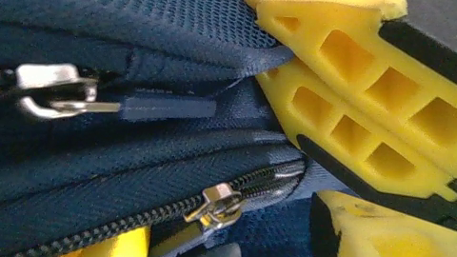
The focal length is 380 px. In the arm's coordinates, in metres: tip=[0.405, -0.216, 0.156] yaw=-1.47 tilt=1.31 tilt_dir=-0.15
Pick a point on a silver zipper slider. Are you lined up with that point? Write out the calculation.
Silver zipper slider: at (217, 206)
Going straight down, the gripper lands at: (224, 211)
Offset right in the image ~ -0.006 m
Offset up in the image ~ -0.002 m
Image right, in the arm's axes = (cos(yaw), sin(yaw)) = (cos(-1.47), sin(-1.47)) = (0.101, -0.995)
Image up, in the arm's axes = (-sin(yaw), cos(yaw)) = (0.995, 0.101)
Move = offset right * image right + offset up * image up = -0.006 * (0.101, -0.995) + (-0.002) * (0.995, 0.101) = (-0.003, 0.006) m
New position = tip + move = (0.405, -0.216) + (-0.003, 0.006) = (0.402, -0.210) m
Length of the move = sqrt((-0.003)**2 + 0.006**2) = 0.007 m
Lined up (within 0.02 m)? 0.007 < 0.02, so yes
